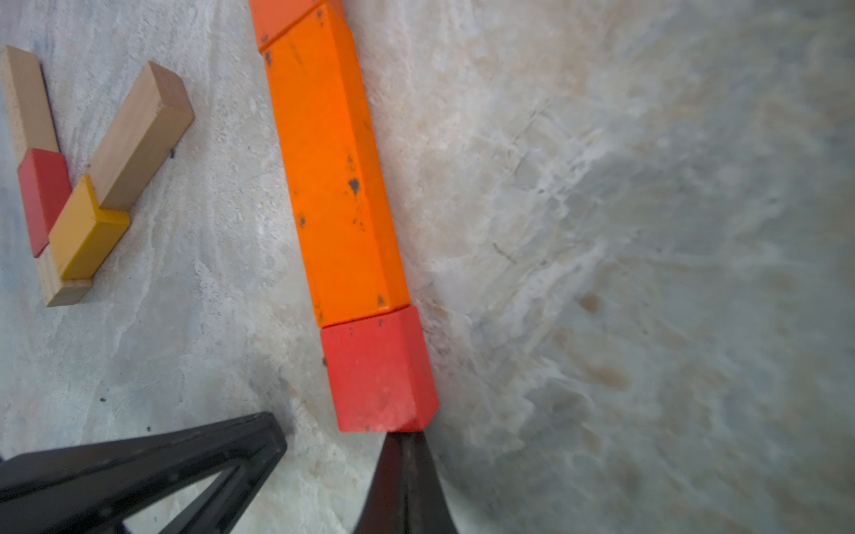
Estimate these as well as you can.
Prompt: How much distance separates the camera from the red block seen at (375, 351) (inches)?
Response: 3.4 inches

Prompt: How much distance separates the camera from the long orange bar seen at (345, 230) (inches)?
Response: 3.6 inches

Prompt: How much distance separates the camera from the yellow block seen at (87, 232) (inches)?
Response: 6.4 inches

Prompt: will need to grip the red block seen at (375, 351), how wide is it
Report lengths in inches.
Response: 1.2 inches

